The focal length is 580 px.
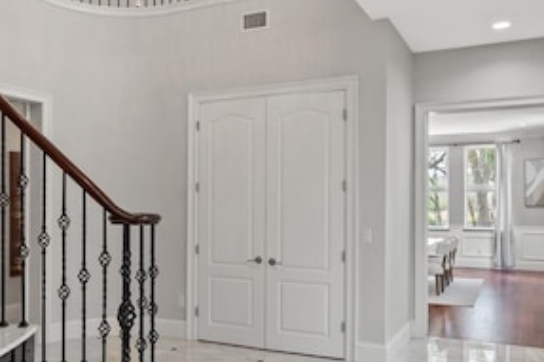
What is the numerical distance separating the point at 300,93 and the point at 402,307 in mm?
2233

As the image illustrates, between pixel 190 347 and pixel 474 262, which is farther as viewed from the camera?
pixel 474 262

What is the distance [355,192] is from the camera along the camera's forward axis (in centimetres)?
504

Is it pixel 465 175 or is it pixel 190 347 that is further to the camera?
pixel 465 175

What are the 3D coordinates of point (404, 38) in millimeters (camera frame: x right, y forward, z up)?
(1207, 5481, 1298)

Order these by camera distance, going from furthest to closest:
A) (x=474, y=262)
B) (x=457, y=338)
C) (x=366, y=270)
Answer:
1. (x=474, y=262)
2. (x=457, y=338)
3. (x=366, y=270)

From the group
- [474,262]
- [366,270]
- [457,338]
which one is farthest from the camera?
[474,262]

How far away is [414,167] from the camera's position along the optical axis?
5.98 metres

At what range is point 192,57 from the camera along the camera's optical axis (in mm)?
5763

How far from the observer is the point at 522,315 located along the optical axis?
727 cm

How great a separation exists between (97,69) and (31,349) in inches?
144

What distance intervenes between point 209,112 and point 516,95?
2.87 meters

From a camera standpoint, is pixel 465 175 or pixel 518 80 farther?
pixel 465 175

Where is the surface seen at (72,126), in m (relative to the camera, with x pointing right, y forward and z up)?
(-1.94, 5.58, 0.53)

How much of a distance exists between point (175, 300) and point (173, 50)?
2527 mm

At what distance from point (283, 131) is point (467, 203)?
904 cm

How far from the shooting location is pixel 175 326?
5.81 m

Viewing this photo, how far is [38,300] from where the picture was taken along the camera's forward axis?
18.1 ft

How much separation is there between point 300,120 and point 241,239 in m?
1.24

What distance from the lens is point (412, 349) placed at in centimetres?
546

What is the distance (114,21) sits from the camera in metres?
5.93

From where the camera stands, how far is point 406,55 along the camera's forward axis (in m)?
5.72

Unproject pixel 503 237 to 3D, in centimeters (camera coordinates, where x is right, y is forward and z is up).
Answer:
(487, 1257, -123)
